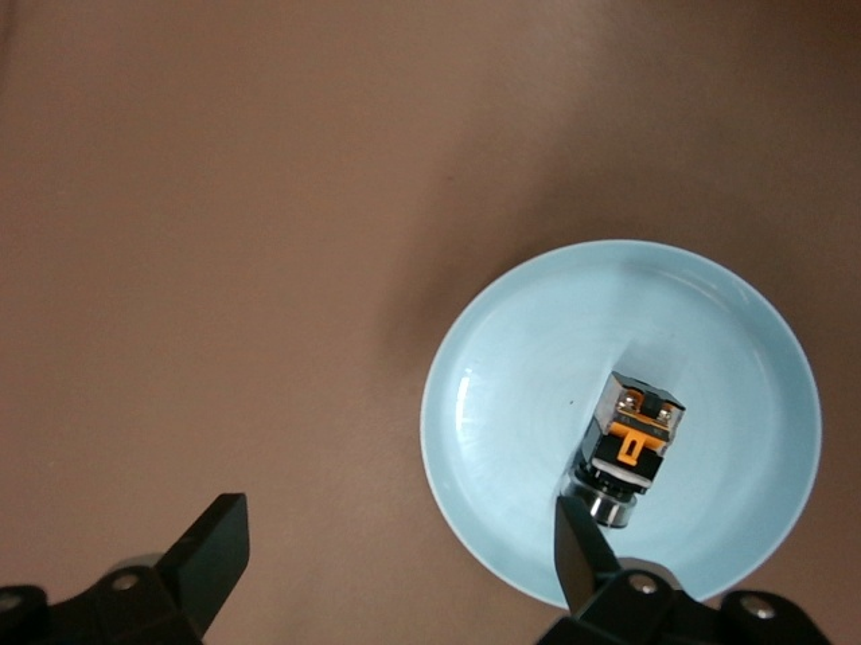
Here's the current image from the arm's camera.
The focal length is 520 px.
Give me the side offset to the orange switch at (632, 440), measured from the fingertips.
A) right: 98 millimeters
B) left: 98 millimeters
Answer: A
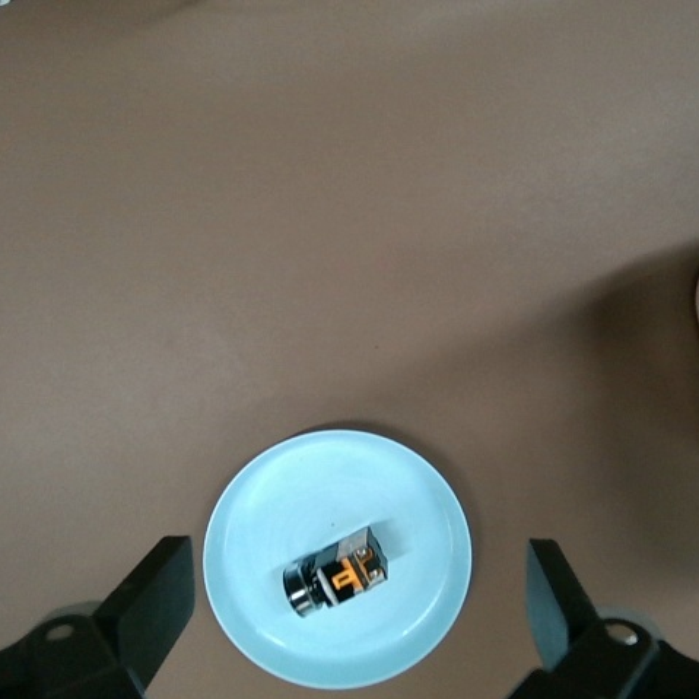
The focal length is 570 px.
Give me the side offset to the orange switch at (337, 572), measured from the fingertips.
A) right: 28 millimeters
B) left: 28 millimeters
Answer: B
